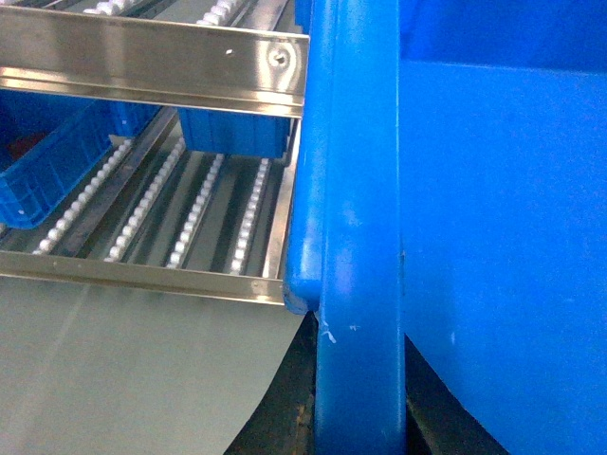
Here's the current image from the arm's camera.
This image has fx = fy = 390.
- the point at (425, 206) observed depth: 24.3 centimetres
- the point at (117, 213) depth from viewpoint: 103.2 centimetres
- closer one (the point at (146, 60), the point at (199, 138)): the point at (146, 60)
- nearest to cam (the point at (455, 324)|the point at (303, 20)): the point at (455, 324)
